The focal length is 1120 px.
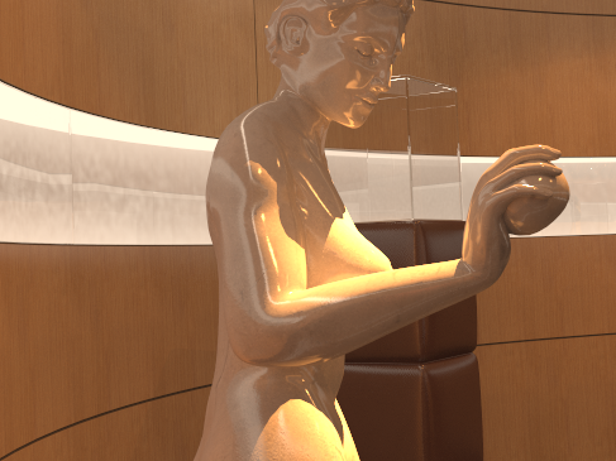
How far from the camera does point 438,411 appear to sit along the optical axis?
3.81 meters

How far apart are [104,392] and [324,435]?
7.09 ft

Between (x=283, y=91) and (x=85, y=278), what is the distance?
6.17ft

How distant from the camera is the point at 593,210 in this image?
5746 mm

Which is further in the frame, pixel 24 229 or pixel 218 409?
pixel 24 229

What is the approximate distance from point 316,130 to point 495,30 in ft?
13.5

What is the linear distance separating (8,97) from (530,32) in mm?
3423

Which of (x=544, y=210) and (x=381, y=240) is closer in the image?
(x=544, y=210)

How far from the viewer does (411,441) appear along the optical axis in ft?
12.4

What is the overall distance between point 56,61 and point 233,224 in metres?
1.97

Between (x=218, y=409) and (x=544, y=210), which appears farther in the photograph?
(x=218, y=409)

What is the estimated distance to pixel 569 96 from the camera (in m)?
5.72

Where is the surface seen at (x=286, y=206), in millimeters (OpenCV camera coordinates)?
(-27, -31, 1437)

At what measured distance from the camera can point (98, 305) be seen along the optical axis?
11.3ft

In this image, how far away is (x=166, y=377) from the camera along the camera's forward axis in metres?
3.87

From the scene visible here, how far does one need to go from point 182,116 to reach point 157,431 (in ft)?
3.66

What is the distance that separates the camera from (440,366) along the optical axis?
3880mm

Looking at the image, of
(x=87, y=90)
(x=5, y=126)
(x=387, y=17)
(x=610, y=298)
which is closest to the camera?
(x=387, y=17)

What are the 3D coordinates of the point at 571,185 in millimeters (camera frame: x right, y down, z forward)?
(1350, -234, 5705)

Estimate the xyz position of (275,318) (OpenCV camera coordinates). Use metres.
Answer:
(-0.04, 0.11, 1.35)

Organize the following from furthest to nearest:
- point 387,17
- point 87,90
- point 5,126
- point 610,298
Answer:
1. point 610,298
2. point 87,90
3. point 5,126
4. point 387,17

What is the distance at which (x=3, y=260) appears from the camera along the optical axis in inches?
109

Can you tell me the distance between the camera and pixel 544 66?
18.6 ft
